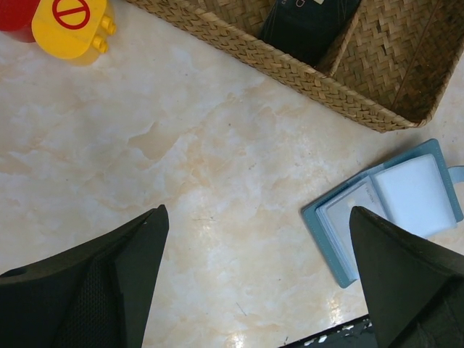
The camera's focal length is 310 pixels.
the brown woven divided tray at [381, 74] depth from viewpoint = 32 cm
the brown woven divided tray sideways correction = 13 cm right
